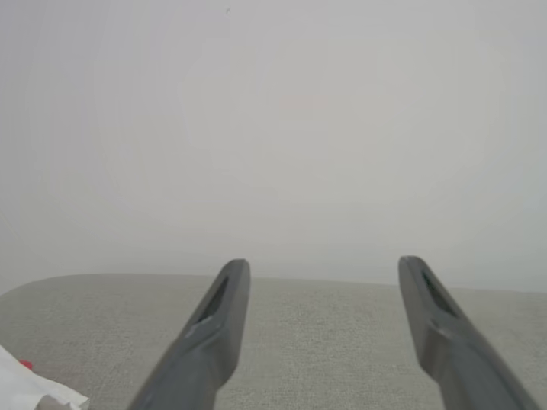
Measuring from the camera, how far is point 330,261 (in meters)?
0.648

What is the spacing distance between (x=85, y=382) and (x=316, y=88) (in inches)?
17.58

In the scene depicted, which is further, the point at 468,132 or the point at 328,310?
the point at 468,132

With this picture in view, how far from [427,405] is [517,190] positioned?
456 millimetres

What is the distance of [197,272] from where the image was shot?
657 millimetres

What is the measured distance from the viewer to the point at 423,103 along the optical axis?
54.3cm

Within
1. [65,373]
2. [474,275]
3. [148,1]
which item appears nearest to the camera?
[65,373]

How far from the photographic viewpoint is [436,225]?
0.614 m

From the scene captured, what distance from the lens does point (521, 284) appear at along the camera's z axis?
64.0cm

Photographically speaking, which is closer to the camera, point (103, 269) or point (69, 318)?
point (69, 318)

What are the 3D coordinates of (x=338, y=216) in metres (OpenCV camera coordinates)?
(0.109, 0.020, 0.619)

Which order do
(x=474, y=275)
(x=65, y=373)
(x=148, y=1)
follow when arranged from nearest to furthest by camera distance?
(x=65, y=373), (x=148, y=1), (x=474, y=275)

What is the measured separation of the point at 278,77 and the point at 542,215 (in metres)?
0.504

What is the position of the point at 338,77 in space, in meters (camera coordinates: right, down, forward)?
(0.095, -0.187, 0.542)

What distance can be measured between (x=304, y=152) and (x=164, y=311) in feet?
0.996

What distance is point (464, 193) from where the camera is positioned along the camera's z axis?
0.585 metres

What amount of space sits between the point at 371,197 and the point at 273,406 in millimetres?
391

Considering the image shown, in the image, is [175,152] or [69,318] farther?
[175,152]

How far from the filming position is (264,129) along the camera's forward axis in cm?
57.4

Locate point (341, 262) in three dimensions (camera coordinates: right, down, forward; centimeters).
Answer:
(11.9, 10.2, 64.8)

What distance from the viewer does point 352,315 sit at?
38.5 cm

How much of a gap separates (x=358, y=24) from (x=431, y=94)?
14.9cm

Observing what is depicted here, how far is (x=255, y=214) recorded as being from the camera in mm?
624
